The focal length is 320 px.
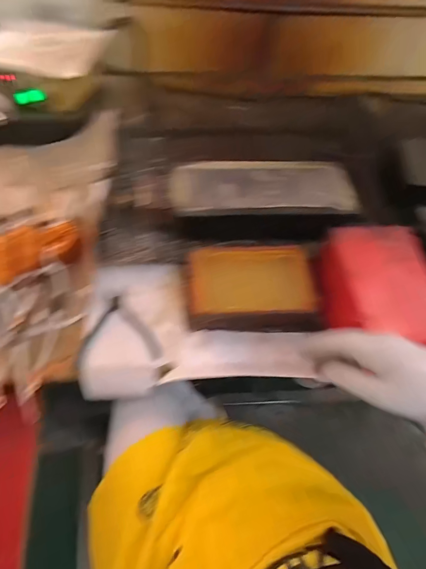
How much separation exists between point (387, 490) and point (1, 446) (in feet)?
2.182

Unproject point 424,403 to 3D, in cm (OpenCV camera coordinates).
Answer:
(19.1, 10.8, 29.0)

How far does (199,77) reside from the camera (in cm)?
81.0

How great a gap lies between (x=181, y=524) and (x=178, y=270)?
0.376 meters

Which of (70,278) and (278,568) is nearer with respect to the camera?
(278,568)

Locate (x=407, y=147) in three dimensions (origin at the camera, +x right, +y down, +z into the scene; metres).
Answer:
(0.564, -0.396, 0.931)

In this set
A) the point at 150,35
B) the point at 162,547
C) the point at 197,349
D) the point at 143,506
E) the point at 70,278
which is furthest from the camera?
the point at 150,35

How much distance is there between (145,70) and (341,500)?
95.7 centimetres

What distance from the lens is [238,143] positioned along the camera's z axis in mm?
779

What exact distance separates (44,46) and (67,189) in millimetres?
392

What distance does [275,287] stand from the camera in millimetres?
561

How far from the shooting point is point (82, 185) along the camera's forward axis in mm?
650

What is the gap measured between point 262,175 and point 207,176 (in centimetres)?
11.6

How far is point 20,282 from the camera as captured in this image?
1.805 ft

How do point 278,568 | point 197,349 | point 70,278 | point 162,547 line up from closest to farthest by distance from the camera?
point 278,568 < point 162,547 < point 197,349 < point 70,278

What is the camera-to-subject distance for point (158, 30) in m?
0.767

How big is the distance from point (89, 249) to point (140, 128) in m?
0.402

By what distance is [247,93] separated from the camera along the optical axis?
81.9 centimetres

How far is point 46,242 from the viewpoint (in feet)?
1.886

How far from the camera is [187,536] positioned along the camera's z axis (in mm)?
377

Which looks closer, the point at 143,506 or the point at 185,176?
the point at 143,506

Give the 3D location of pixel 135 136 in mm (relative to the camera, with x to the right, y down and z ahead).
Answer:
(-197, -373, 810)
